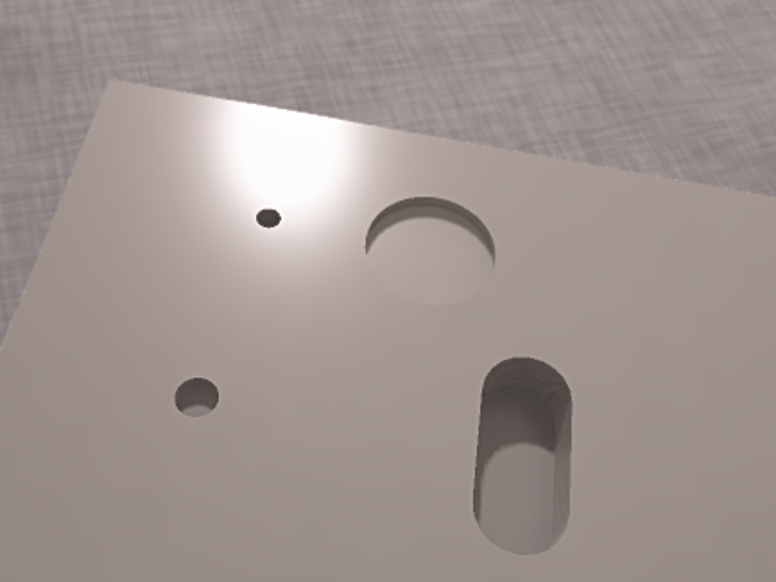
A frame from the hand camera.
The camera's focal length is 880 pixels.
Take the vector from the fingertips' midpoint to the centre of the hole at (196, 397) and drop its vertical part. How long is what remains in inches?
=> 2.4 in
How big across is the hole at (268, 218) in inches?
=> 0.2 in
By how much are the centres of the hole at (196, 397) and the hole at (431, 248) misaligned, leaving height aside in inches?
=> 2.0 in
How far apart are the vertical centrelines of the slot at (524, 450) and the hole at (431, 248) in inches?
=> 1.7 in
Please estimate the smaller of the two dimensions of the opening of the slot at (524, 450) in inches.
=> 0.6 in
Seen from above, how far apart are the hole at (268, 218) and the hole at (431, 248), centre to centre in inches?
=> 1.2 in
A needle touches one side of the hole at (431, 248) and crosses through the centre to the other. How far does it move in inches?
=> 1.0 in
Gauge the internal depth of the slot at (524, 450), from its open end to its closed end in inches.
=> 0.5 in
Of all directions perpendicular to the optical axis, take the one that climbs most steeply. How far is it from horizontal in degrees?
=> 33 degrees
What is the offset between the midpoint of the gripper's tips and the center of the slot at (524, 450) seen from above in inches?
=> 1.9 in
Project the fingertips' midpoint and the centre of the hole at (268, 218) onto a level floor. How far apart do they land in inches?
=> 3.5 in
